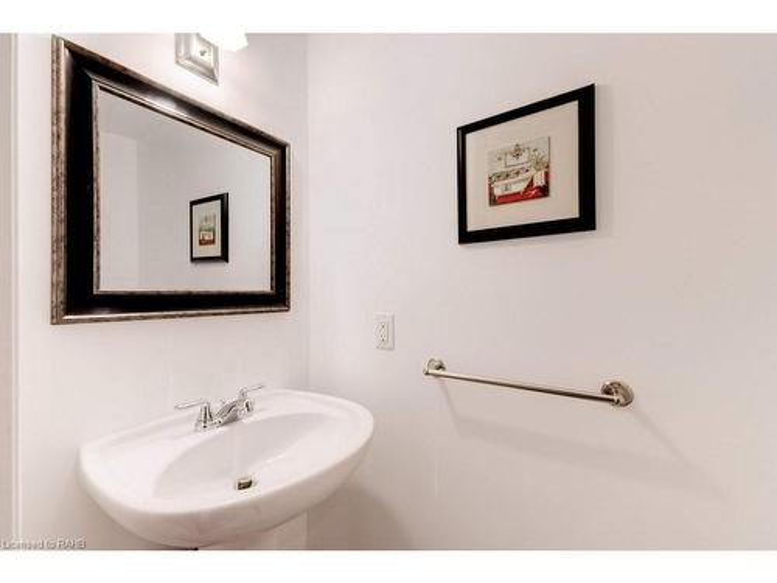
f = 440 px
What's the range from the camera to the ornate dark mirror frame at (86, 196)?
The z-distance from the camera to the ornate dark mirror frame at (86, 196) is 983 mm.
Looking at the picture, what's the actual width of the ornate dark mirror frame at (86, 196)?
Side to side, the width of the ornate dark mirror frame at (86, 196) is about 707 mm.
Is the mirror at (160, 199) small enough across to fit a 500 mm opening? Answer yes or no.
no
